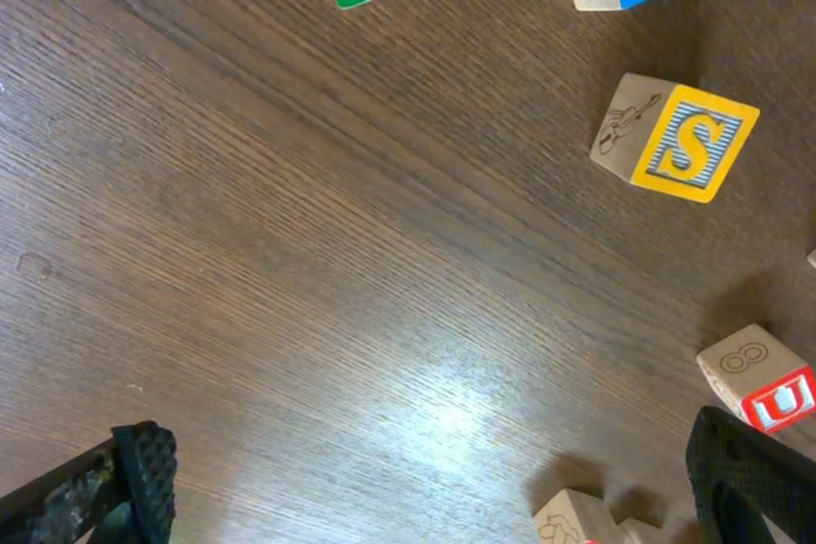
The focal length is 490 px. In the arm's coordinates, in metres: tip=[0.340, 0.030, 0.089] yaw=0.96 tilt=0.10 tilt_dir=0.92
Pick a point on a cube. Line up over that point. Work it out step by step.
Cube: at (676, 129)
Spot straight below the gripper: (388, 244)
Error right in the picture ≈ 0.084 m
Error up in the picture ≈ 0.048 m
Picture right, in the arm's axes = (cos(yaw), sin(yaw)) = (cos(0.96), sin(0.96)) = (0.574, 0.819)
Picture up, in the arm's axes = (-sin(yaw), cos(yaw)) = (-0.819, 0.574)
Move = error right × picture right + error up × picture up = 0.084 × (0.574, 0.819) + 0.048 × (-0.819, 0.574) = (0.009, 0.096) m
New position = tip + move = (0.340, 0.030) + (0.009, 0.096) = (0.349, 0.126) m
Distance to move = √(0.009² + 0.096²) = 0.096 m
Lined up to begin with (within 0.02 m)? 0.096 ≥ 0.02, so no
